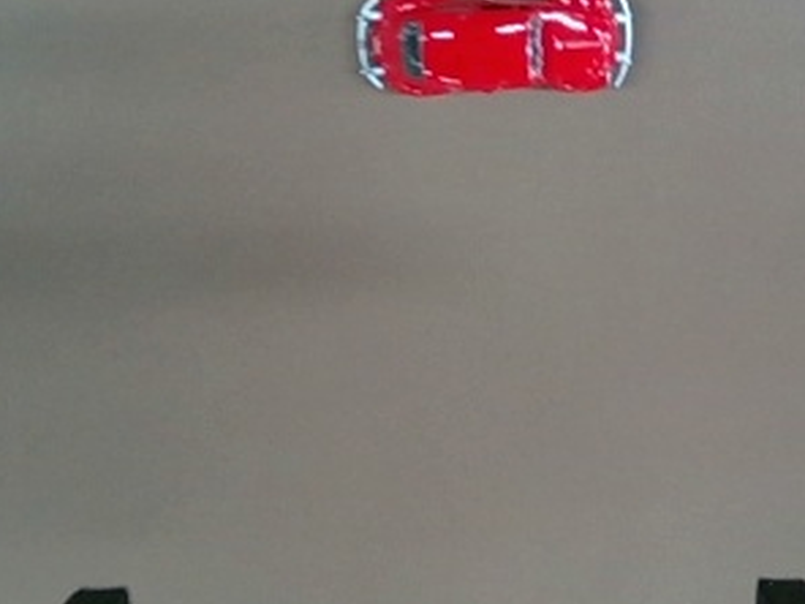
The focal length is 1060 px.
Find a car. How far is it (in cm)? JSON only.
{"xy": [433, 42], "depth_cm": 44.0}
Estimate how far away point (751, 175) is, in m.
0.492
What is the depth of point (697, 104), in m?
0.481
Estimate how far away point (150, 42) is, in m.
0.464
